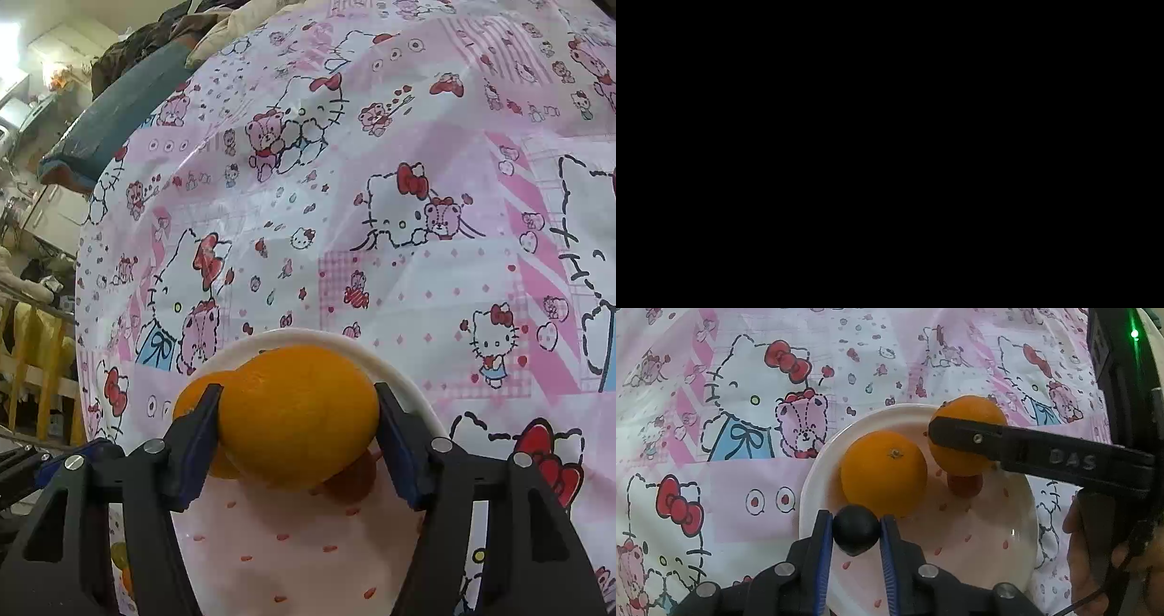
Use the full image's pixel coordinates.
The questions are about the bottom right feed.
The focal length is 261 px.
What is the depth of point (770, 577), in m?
0.073
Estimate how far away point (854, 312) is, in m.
0.264
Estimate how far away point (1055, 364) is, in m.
0.280
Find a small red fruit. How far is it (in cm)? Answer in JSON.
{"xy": [966, 485], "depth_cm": 20.1}
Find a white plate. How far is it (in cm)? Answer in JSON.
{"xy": [976, 550], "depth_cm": 19.4}
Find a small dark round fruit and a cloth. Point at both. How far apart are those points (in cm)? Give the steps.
Small dark round fruit: at (856, 529), depth ≈ 10.7 cm
Cloth: at (726, 374), depth ≈ 20.8 cm
Gap in the image plane ≈ 15.6 cm
Depth gap = 20.8 - 10.7 = 10.1 cm
Straight-line distance = sqrt(gap in the image plane^2 + depth gap^2) = sqrt(15.6^2 + 10.1^2) = 18.6 cm
